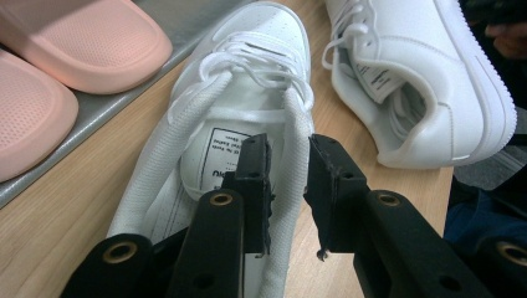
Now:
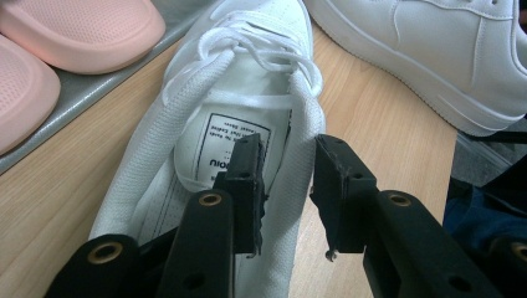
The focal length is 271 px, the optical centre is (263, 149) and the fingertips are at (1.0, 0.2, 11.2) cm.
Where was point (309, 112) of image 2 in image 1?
[300, 126]
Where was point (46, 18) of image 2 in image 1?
[66, 45]
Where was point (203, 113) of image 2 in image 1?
[206, 128]
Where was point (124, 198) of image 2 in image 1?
[136, 206]
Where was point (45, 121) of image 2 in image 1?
[65, 138]
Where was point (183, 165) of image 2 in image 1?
[188, 176]
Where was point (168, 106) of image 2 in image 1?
[174, 122]
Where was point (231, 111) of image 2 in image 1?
[232, 125]
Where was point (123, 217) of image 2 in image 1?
[134, 224]
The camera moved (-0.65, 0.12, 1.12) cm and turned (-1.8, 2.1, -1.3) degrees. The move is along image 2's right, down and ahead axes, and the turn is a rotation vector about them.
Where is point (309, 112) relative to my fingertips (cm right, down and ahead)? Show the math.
Match in image 1: (300, 126)
Lens distortion: small
Without the rotation = (300, 126) rotated by (1.8, -2.1, 1.3) degrees = (291, 118)
Disparity in x = 291 − 309 = -18 px
Pixels from centre = 291 − 263 = 28 px
Depth = (focal length × move right − pixels from centre × move ahead) ÷ disparity = (271 × (-0.65) − 28 × 1.12) ÷ (-18) = (-176.15 − 31.36) ÷ (-18) = -207.51 ÷ (-18) = 11.5 cm
Right of the camera = (x − centre x) × depth ÷ focal length = (309 − 263) × 11.5 ÷ 271 = 2.0 cm
Down from the camera = (y − centre y) × depth ÷ focal length = (112 − 149) × 11.5 ÷ 271 = -1.6 cm
Offset = (right, down, depth) − fingertips = (2.0, -1.6, 11.5) − (1.0, 0.2, 11.2) = (1.0, -1.8, 0.3) cm
If I closed now, would that point be between the fingertips? maybe
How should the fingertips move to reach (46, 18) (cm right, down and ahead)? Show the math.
Match in image 1: (66, 45)
Lens distortion: small
Without the rotation = (66, 45) rotated by (1.8, -2.1, 1.3) degrees = (50, 27)
Disparity in y = 27 − 18 = 9 px, too small to triangulate
Estimated depth ≈ 17.0 cm
Right of the camera ≈ -13.8 cm
Down from the camera ≈ -8.3 cm
Offset = (right, down, depth) − fingertips = (-13.8, -8.3, 17.0) − (1.0, 0.2, 11.2) = (-14.8, -8.5, 5.8) cm
If I closed now, would that point be between the fingertips? no
